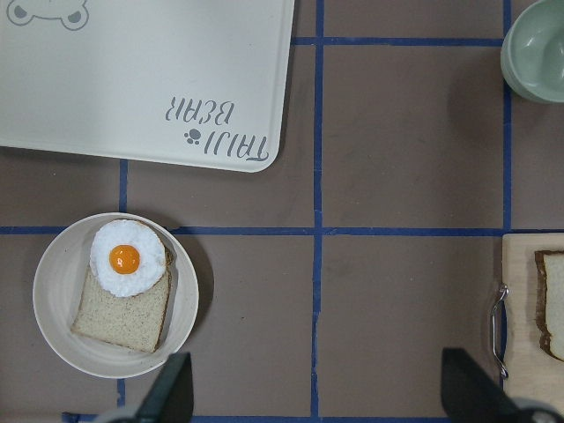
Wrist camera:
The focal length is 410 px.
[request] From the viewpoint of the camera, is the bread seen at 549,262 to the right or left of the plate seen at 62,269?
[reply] right
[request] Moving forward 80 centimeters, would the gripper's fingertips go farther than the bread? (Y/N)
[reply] Y
